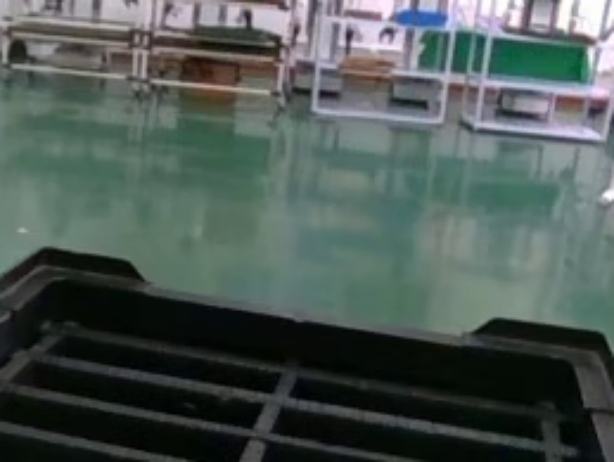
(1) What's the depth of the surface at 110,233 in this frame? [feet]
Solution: Around 11.3 feet.
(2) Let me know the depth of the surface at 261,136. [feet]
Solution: About 17.8 feet from the camera.
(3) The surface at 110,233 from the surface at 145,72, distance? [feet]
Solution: About 9.7 feet.
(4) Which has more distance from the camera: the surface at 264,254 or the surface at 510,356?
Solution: The surface at 264,254 is the farther one.
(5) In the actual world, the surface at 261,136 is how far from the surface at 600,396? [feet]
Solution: That's roughly 16.4 feet.
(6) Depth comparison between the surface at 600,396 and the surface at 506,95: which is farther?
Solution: The surface at 506,95 is further away.
